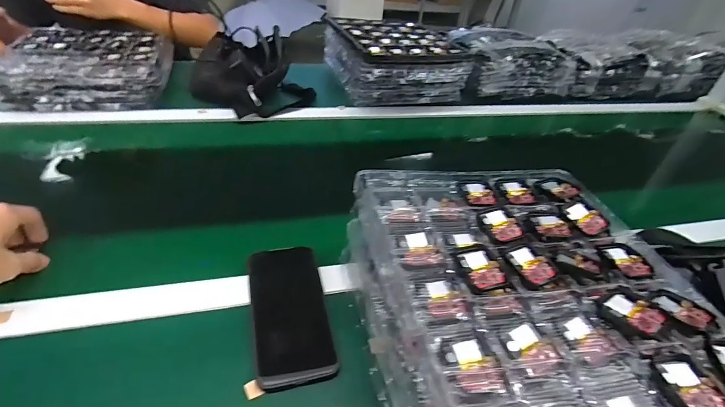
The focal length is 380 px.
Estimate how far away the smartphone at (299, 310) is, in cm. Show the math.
Opposite edges: (270, 250), (299, 384)
Physical size parallel to the image plane ≈ 14.3 cm
Apparent size = √((299 − 270)² + (384 − 250)²) = 137 px
Depth = focal length × physical size / apparent size = 380 × 14.3 / 137 = 39.7 cm
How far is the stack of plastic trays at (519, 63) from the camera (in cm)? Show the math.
Opposite edges: (448, 32), (574, 78)
Physical size parallel to the image plane ≈ 35.9 cm
Apparent size = √((574 − 448)² + (78 − 32)²) = 134 px
Depth = focal length × physical size / apparent size = 380 × 35.9 / 134 = 101.8 cm
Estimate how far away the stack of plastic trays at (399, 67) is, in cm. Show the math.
Opposite edges: (324, 60), (472, 69)
Physical size parallel to the image plane ≈ 36.1 cm
Apparent size = √((472 − 324)² + (69 − 60)²) = 148 px
Depth = focal length × physical size / apparent size = 380 × 36.1 / 148 = 92.7 cm
